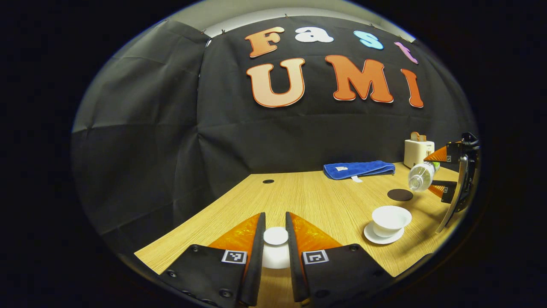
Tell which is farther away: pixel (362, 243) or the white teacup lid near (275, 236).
Looking at pixel (362, 243) and the white teacup lid near (275, 236), the one further back is pixel (362, 243).

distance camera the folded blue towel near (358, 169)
The folded blue towel near (358, 169) sits 21.9 inches from the camera.

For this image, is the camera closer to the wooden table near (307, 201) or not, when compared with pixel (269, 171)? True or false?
true

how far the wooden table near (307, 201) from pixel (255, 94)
The Euclidean distance from the wooden table near (307, 201) to pixel (255, 94) measures 23.9 inches.

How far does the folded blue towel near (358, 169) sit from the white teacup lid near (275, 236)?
The actual distance between the white teacup lid near (275, 236) and the folded blue towel near (358, 169) is close to 23.9 inches.

